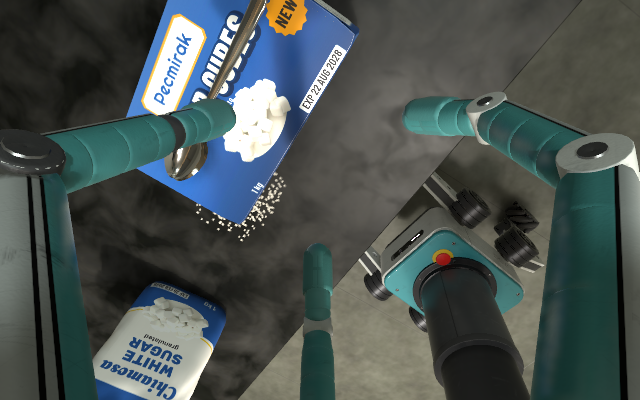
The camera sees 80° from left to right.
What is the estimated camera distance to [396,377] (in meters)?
1.68

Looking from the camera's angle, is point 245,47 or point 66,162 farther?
point 245,47

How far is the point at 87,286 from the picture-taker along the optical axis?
428 mm

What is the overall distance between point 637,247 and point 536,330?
169.2 cm

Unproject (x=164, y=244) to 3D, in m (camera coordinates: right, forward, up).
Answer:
(-0.159, 0.388, -0.045)

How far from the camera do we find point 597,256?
0.06 metres

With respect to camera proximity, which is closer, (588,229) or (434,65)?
(588,229)

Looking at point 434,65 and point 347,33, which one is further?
point 434,65

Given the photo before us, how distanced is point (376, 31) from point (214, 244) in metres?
0.25

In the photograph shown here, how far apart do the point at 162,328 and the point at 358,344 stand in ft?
4.53

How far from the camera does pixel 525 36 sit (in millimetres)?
267

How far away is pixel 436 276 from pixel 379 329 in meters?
0.76

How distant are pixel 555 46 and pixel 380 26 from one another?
98.9 centimetres

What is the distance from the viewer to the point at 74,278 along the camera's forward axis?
0.06 meters

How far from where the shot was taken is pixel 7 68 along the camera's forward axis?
31.9 centimetres

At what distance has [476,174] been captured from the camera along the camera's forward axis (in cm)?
120.7

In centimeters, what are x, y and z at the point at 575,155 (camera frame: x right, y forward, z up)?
(5.6, 8.4, 1.0)

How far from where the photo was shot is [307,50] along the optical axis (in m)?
0.24

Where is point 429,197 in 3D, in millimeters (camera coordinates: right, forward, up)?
(363, 1262, 8)

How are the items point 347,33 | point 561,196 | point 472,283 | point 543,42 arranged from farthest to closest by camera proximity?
1. point 472,283
2. point 543,42
3. point 347,33
4. point 561,196

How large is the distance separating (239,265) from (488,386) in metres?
0.49

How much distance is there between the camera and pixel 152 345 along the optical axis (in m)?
0.34

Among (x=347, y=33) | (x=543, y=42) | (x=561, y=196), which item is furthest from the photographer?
(x=543, y=42)
